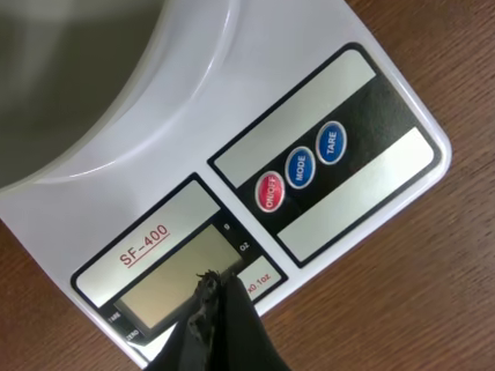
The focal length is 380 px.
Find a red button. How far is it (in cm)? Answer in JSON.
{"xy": [270, 185], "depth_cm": 14.1}
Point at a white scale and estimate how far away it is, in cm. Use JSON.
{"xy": [275, 146], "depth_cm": 13.8}
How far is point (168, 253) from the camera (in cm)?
14.6
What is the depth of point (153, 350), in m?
0.154
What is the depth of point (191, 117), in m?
0.137
